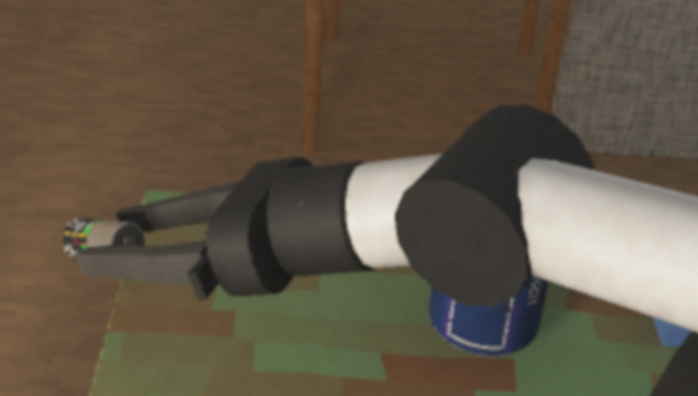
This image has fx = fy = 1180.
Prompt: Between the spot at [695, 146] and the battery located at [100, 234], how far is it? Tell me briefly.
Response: Roughly 61.4 inches.

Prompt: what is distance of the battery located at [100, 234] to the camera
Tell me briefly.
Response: The camera is 27.3 inches from the battery located at [100, 234].

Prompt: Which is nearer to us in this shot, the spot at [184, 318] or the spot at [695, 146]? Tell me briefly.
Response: That would be the spot at [184, 318].

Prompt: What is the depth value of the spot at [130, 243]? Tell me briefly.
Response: 27.3 inches from the camera.

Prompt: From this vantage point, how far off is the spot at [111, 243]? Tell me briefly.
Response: Estimated at 27.0 inches.

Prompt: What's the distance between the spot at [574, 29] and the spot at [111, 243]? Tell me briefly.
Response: 54.0 inches or so.

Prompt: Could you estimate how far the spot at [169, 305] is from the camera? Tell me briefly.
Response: Around 31.5 inches.

